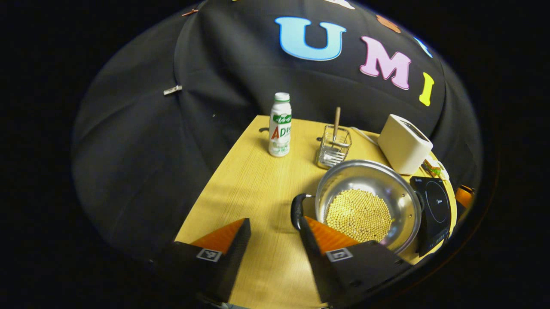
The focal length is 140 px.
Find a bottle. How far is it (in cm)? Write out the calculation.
Pixel: (280, 124)
Edges: (269, 124), (291, 125)
Size in pixels = √((291 - 269)² + (125 - 124)²) = 22 px
Actual size ≈ 5.4 cm
Depth = focal length · actual size / size in pixels = 140 · 5.4 / 22 = 34.4 cm
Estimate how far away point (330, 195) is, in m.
0.293
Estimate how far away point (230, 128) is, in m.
0.742
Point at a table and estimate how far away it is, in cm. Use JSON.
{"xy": [253, 180], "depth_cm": 33.4}
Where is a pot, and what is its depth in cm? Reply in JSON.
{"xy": [369, 202], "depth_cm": 28.0}
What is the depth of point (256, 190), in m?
0.311
